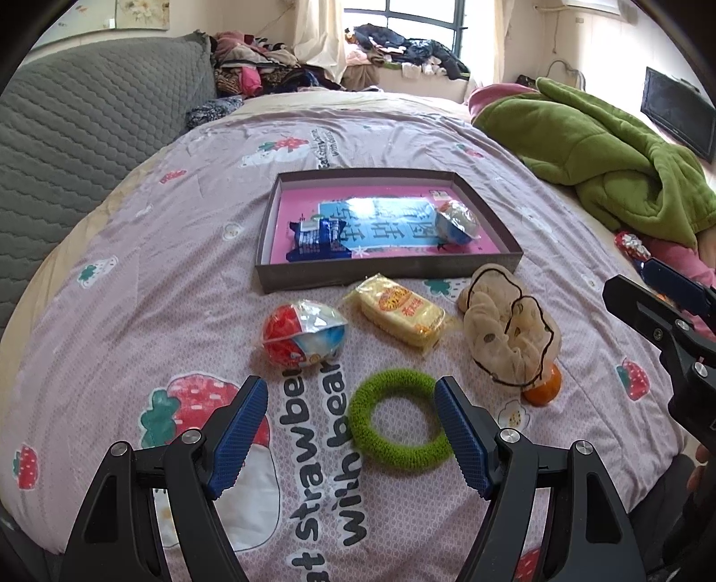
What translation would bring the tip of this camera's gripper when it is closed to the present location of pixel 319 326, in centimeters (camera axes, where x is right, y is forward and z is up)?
(-2.4, 6.3, 2.1)

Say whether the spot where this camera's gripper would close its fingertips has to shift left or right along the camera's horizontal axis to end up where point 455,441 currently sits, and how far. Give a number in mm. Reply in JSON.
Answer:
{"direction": "right", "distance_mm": 38}

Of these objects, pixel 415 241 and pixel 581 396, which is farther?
pixel 415 241

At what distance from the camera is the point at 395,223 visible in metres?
0.35

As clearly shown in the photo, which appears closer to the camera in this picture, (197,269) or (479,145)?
(197,269)

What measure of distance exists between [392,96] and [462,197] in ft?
4.01

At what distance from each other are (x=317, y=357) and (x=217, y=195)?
0.36 m

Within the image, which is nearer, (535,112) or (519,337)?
(519,337)

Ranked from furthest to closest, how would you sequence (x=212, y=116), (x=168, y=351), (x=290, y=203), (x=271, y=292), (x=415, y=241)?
(x=212, y=116), (x=290, y=203), (x=415, y=241), (x=271, y=292), (x=168, y=351)

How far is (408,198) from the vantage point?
0.40 metres

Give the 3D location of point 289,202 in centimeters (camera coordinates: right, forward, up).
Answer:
(-9.5, 38.3, 15.5)

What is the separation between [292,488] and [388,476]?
2.58 inches

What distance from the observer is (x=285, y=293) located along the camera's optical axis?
272mm

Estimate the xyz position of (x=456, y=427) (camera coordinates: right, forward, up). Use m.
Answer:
(0.037, 0.089, -0.043)

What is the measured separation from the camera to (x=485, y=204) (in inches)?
13.80

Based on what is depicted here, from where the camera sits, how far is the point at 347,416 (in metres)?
0.18

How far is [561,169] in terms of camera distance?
0.50 meters

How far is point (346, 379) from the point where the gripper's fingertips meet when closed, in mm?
81

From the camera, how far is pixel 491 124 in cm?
64.8

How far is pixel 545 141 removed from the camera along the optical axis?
518mm

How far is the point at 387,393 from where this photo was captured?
192mm

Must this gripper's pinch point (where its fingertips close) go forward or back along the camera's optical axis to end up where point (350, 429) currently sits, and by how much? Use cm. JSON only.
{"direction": "forward", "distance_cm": 5.1}

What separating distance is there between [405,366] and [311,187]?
0.33m

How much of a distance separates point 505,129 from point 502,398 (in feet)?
2.70

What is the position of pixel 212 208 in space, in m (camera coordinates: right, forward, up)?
(-0.220, 0.371, 0.153)

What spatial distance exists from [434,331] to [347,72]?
2.69 meters

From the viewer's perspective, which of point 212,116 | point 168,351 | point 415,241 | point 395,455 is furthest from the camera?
point 212,116
